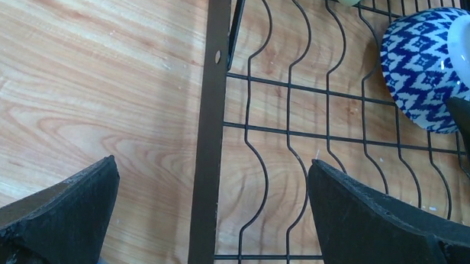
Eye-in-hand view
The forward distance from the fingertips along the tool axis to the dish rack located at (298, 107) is eleven centimetres.
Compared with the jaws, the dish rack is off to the right.
